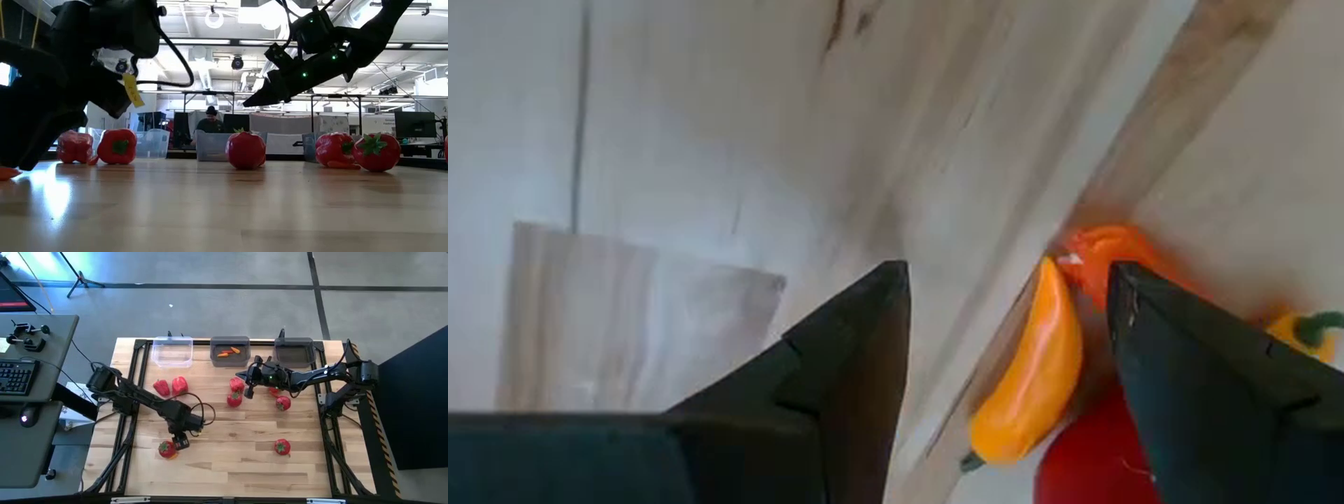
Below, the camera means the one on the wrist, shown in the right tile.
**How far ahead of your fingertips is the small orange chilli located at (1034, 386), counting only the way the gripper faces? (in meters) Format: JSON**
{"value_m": 0.006}

